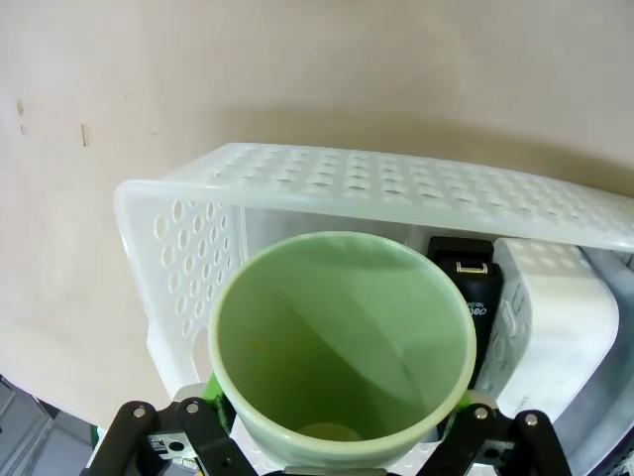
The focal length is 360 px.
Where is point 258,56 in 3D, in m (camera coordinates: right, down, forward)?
(-0.026, -0.082, 0.139)

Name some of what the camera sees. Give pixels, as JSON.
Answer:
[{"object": "black stapler", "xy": [473, 297]}]

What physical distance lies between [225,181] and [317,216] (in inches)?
3.37

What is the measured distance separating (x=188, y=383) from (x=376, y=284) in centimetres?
10.1

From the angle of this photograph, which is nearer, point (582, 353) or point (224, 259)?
point (582, 353)

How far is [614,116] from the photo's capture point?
126 mm

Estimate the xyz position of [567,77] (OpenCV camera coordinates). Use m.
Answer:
(0.114, -0.077, 0.123)

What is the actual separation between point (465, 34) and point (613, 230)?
97 mm

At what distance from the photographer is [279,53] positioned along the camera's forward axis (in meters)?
0.138

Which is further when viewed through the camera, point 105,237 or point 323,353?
point 105,237

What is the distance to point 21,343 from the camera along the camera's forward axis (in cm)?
31.4

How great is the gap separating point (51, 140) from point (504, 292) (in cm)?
26.0

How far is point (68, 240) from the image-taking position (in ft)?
0.692

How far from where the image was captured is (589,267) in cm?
12.5

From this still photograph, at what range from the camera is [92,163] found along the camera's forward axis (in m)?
0.176

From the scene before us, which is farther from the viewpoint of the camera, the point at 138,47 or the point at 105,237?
the point at 105,237

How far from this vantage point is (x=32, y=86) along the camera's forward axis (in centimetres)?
15.1

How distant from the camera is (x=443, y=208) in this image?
8.7 centimetres
